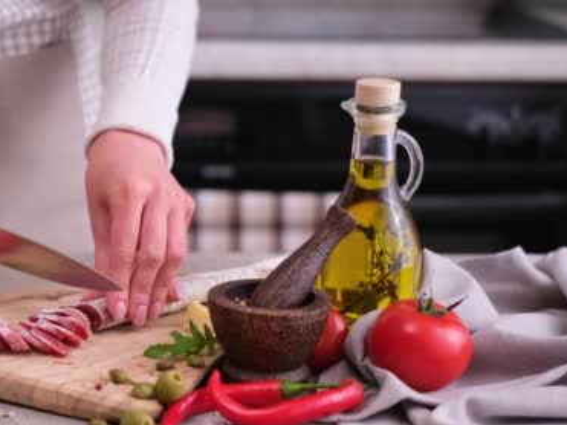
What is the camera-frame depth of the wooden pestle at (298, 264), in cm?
121.2
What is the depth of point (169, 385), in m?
1.178
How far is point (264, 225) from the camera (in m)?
2.119
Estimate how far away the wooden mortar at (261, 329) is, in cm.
119.6
